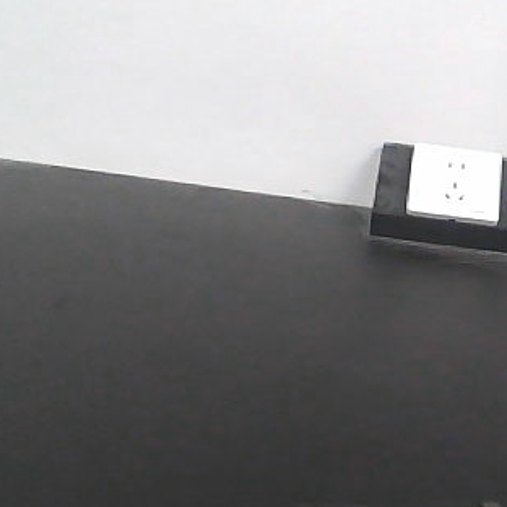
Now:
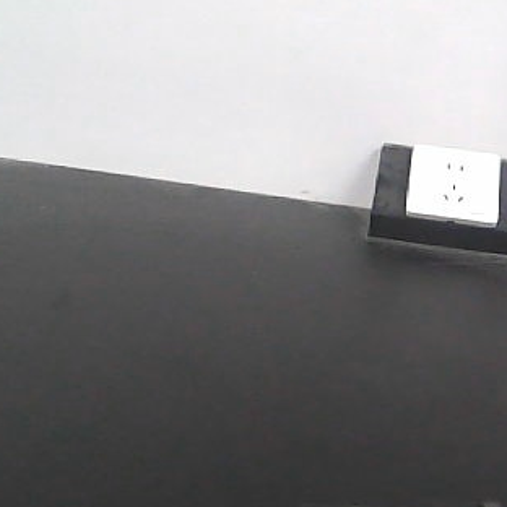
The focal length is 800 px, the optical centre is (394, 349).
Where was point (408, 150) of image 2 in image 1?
[409, 149]
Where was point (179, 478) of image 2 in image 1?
[179, 477]
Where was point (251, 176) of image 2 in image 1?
[252, 176]
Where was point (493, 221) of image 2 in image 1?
[494, 220]
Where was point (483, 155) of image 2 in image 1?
[484, 153]
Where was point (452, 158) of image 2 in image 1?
[453, 156]
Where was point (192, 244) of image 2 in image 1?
[193, 244]
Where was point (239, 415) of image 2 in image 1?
[239, 414]
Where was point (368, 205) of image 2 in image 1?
[369, 204]
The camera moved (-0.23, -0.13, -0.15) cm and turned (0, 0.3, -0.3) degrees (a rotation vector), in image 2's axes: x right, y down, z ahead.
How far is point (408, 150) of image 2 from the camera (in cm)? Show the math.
Same point in image 1: (409, 149)
Lens distortion: small
With the camera's turn undone = (409, 149) rotated by (0, -0.3, 0.3) degrees = (406, 149)
Disparity in x = 406 - 408 = -2 px, too small to triangulate
Estimated depth ≈ 78.8 cm
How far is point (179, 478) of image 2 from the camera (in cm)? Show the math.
Same point in image 1: (179, 477)
Lens distortion: small
With the camera's turn undone = (179, 477) rotated by (0, -0.3, 0.3) degrees = (174, 476)
Disparity in x = 174 - 179 = -5 px, too small to triangulate
Estimated depth ≈ 39.9 cm
